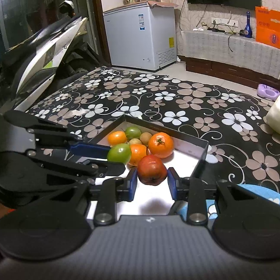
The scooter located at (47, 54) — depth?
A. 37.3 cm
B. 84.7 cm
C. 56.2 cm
B

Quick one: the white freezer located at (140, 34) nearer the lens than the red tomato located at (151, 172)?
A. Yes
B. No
B

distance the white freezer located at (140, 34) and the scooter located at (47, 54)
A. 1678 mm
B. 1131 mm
B

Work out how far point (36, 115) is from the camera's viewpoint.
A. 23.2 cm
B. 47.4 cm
B

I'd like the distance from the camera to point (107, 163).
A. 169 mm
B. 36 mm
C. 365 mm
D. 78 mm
A

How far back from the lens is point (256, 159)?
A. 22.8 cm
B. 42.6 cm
A

